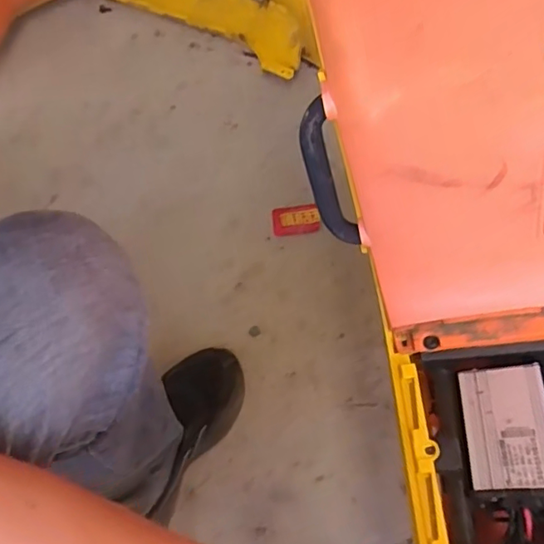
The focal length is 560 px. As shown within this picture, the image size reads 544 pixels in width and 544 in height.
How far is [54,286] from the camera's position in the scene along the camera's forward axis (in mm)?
264

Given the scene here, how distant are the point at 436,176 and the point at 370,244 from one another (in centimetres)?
10.1

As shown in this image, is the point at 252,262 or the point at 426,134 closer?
the point at 426,134

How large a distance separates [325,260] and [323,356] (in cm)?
13.7

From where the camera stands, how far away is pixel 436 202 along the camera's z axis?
0.419 meters

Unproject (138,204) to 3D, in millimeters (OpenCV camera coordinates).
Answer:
(-209, -105, 875)

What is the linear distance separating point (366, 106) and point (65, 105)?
0.762 metres

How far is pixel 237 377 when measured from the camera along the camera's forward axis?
70.0 cm

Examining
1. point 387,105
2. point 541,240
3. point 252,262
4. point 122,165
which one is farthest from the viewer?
point 122,165

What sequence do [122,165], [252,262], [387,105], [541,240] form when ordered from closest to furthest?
1. [387,105]
2. [541,240]
3. [252,262]
4. [122,165]

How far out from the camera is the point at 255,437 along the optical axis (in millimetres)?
705

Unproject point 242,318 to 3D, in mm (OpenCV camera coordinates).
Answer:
(-41, 64, 768)

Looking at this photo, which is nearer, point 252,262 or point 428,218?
point 428,218

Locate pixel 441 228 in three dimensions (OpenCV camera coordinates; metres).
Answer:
(0.132, -0.034, 0.433)

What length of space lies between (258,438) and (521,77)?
1.718 feet

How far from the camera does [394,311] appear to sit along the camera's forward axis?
497 mm

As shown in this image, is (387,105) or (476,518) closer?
(387,105)

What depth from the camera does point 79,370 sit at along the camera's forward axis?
27.1cm

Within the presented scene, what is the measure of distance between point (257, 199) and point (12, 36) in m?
0.618

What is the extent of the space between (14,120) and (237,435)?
0.670 meters

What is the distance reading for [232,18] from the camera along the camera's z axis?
1017mm

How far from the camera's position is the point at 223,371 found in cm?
69.2

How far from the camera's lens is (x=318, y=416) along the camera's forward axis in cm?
70.9
